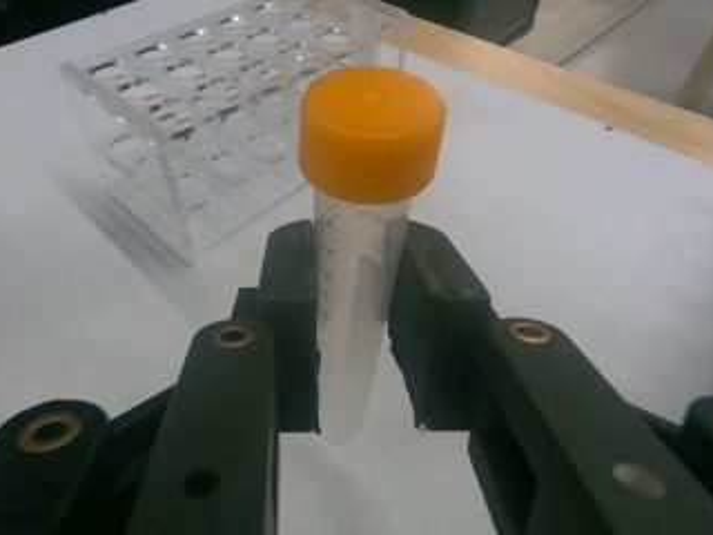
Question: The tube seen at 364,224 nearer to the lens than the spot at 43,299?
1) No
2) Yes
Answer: 2) Yes

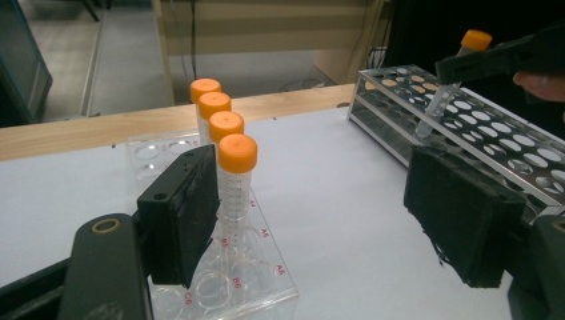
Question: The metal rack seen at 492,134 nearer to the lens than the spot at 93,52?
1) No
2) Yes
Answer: 2) Yes

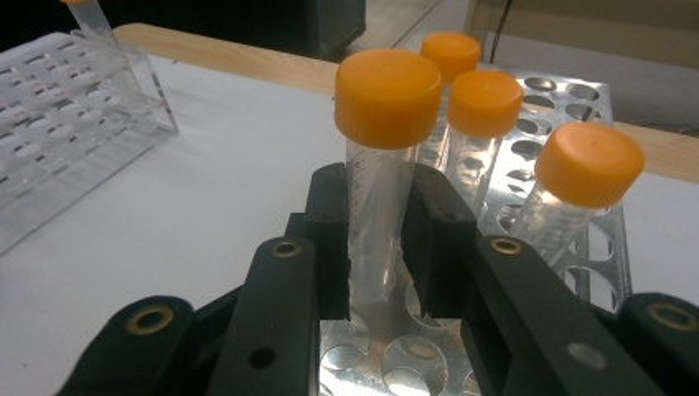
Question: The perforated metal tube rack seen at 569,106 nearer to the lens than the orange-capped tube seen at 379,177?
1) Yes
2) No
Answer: 2) No

